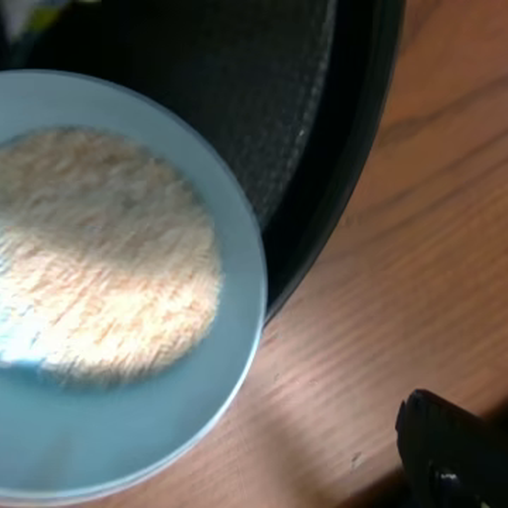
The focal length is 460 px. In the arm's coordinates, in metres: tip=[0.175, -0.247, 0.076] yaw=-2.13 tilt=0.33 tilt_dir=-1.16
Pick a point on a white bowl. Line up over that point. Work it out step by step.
White bowl: pixel (23, 282)
Going straight down, the gripper lands at: (157, 321)
Error right in the picture: about -0.044 m
Error up in the picture: about 0.012 m
Picture right, in the arm's axes = (cos(yaw), sin(yaw)) = (cos(-2.13), sin(-2.13)) = (-0.531, -0.848)
Picture up, in the arm's axes = (-sin(yaw), cos(yaw)) = (0.848, -0.531)
Move = error right * picture right + error up * picture up = -0.044 * (-0.531, -0.848) + 0.012 * (0.848, -0.531) = (0.034, 0.031) m
Target = tip + move = (0.175, -0.247) + (0.034, 0.031) = (0.209, -0.216) m
Distance to move = sqrt(0.034^2 + 0.031^2) = 0.046 m
Lined up before moving (within 0.02 m)? 0.046 >= 0.02, so no
